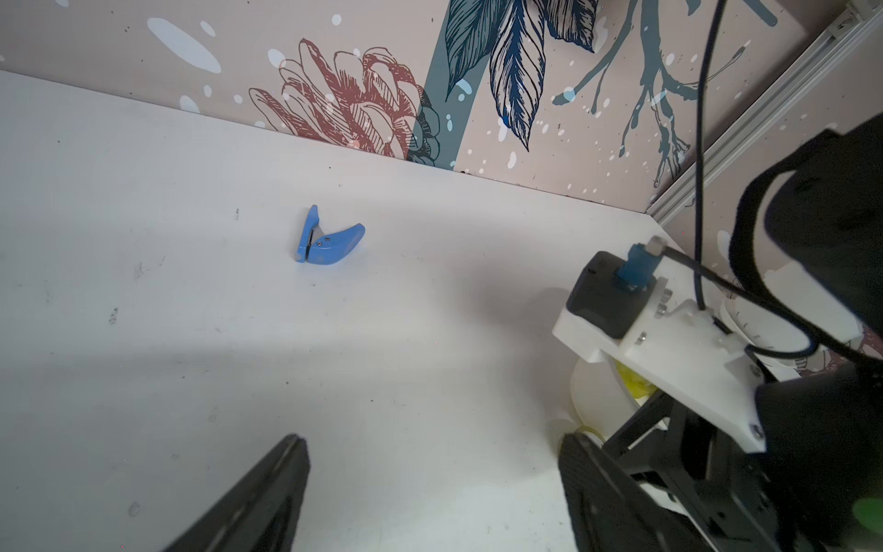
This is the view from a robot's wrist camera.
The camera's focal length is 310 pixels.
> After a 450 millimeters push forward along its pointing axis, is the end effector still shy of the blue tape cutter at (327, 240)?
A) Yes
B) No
B
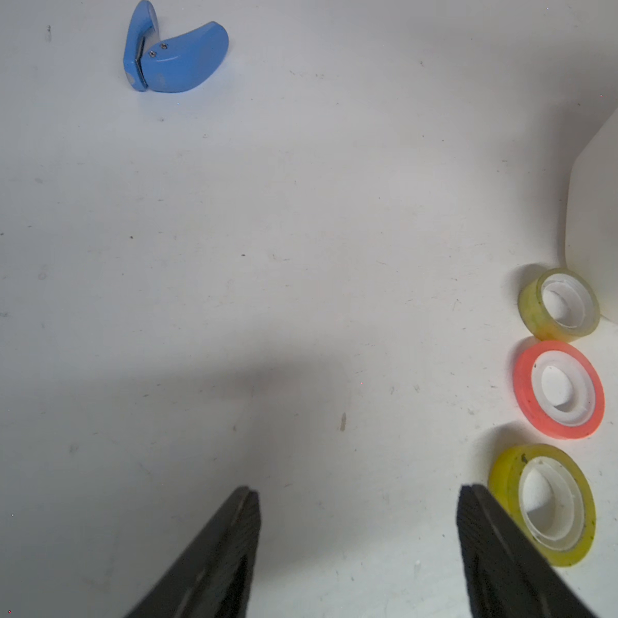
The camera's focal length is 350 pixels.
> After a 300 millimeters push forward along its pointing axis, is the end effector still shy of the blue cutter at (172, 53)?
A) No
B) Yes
A
